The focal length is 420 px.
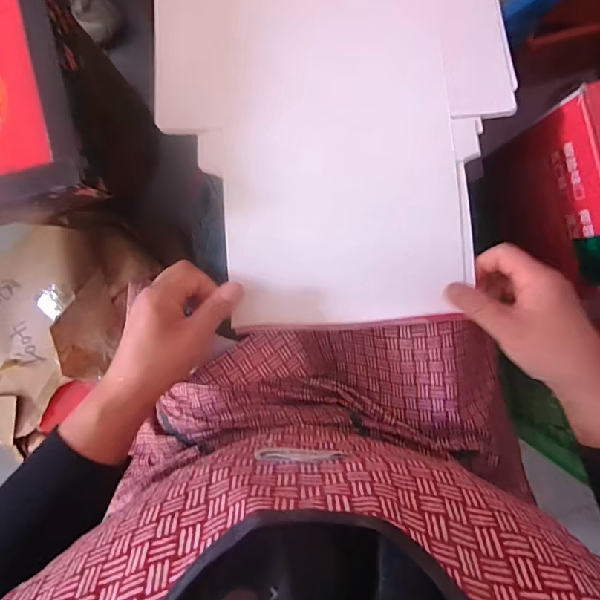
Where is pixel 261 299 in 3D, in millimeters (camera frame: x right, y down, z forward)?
(-33, -2, 356)

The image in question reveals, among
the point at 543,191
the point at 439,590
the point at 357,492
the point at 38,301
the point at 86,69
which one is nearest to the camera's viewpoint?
the point at 439,590

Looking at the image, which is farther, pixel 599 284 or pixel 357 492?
pixel 599 284

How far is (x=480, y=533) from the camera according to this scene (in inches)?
7.72

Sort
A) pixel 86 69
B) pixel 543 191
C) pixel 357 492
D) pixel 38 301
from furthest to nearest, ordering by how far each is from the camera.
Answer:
pixel 38 301 > pixel 86 69 > pixel 543 191 > pixel 357 492

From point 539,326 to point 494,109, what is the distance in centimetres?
18.2

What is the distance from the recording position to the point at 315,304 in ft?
1.185

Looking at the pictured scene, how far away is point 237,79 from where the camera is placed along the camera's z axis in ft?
1.112

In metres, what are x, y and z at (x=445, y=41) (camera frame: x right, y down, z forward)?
(0.128, -0.228, 0.352)

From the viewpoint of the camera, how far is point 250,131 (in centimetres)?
34.1

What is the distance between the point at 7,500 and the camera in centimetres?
29.2

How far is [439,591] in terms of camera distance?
16.5cm

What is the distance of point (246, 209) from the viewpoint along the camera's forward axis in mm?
346

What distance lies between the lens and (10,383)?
2.045 feet

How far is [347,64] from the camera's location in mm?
353

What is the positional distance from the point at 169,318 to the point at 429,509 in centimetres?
20.3

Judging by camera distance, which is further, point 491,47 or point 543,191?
point 543,191

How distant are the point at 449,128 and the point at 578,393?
8.66 inches

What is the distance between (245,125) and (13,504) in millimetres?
318

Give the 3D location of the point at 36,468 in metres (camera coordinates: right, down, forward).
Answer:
(-0.179, 0.113, 0.298)

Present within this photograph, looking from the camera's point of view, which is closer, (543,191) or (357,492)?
(357,492)

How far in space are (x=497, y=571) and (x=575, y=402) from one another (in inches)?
6.53

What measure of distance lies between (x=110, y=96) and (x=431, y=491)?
0.598m
